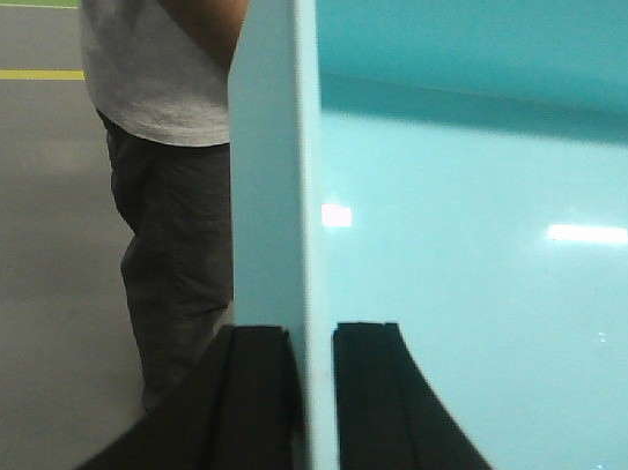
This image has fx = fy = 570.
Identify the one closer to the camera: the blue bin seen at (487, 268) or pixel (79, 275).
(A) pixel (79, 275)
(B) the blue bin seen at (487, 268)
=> B
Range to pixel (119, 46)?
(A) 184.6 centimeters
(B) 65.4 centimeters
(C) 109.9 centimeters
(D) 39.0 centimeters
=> B
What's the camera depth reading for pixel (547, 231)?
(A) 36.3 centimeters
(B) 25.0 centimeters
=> B
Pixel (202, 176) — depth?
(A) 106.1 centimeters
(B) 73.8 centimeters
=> B
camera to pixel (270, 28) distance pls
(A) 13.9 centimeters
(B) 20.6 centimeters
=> A
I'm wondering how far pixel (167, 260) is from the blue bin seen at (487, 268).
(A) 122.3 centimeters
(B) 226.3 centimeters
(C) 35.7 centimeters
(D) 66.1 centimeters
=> D
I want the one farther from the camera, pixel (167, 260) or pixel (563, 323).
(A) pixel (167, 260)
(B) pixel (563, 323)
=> A
